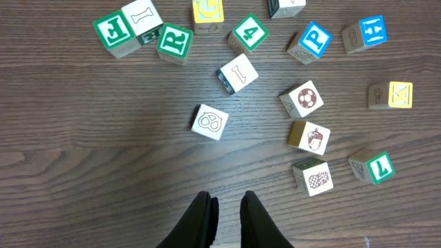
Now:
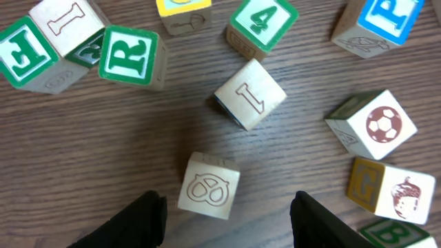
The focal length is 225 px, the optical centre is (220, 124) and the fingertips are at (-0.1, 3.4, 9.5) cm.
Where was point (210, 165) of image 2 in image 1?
[213, 108]
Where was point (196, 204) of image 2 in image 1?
[202, 129]
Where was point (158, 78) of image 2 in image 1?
[187, 56]
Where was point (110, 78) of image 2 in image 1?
[163, 51]
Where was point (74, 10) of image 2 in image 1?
[147, 11]
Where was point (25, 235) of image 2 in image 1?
[84, 146]
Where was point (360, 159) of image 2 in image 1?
[296, 121]
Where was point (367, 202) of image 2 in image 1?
[296, 142]
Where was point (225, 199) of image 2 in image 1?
[219, 128]
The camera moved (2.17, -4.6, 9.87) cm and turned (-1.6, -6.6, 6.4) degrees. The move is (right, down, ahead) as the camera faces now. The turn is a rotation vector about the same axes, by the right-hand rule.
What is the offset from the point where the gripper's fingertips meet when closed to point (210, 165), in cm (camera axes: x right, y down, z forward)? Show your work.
Match in image 1: (213, 108)
Lens distortion: small
Corrected for the turn = (213, 108) rotated by (1.6, 6.6, -6.4) degrees = (237, 101)
Disparity in y = 101 - 165 = -64 px
Pixels from centre = 101 - 124 = -23 px
Depth = (focal length * move down - pixels from centre * move ahead) / disparity = (225 * (-4.6) - (-23) * 9.87) / (-64) = (-1035 - (-227.01)) / (-64) = -807.99 / (-64) = 12.6 cm
Right of the camera = (x - centre x) * depth / focal length = (210 - 220) * 12.6 / 225 = -0.6 cm
Down from the camera = (y - centre y) * depth / focal length = (165 - 124) * 12.6 / 225 = 2.3 cm
From the fingertips = (right, down, depth) - fingertips = (-0.6, 2.3, 12.6) - (-0.1, 3.4, 9.5) = (-0.5, -1.1, 3.1) cm
Between the fingers? no
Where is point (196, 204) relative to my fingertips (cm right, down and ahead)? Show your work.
Match in image 1: (202, 129)
Lens distortion: small
Corrected for the turn = (202, 129) rotated by (1.6, 6.6, -6.4) degrees = (228, 123)
Disparity in y = 123 - 204 = -81 px
Pixels from centre = 123 - 124 = -1 px
Depth = (focal length * move down - pixels from centre * move ahead) / disparity = (225 * (-4.6) - (-1) * 9.87) / (-81) = (-1035 - (-9.87)) / (-81) = -1025.13 / (-81) = 12.7 cm
Right of the camera = (x - centre x) * depth / focal length = (196 - 220) * 12.7 / 225 = -1.4 cm
Down from the camera = (y - centre y) * depth / focal length = (204 - 124) * 12.7 / 225 = 4.5 cm
From the fingertips = (right, down, depth) - fingertips = (-1.4, 4.5, 12.7) - (-0.1, 3.4, 9.5) = (-1.3, 1.1, 3.2) cm
Between the fingers? no
